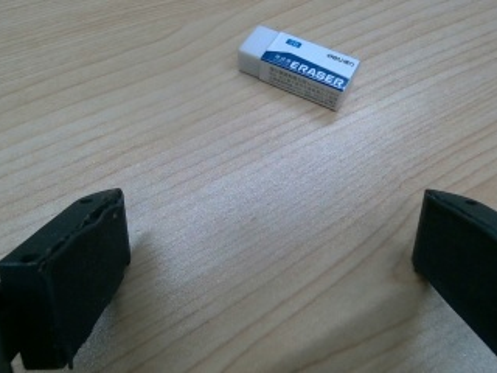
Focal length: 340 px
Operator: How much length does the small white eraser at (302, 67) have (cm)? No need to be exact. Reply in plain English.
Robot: The real-world length of the small white eraser at (302, 67) comes to approximately 4 cm.
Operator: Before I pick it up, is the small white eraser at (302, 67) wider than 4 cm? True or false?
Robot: false
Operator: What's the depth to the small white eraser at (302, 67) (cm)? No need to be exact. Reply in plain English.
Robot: Seen from the camera, the small white eraser at (302, 67) lies at a depth of 12 cm.
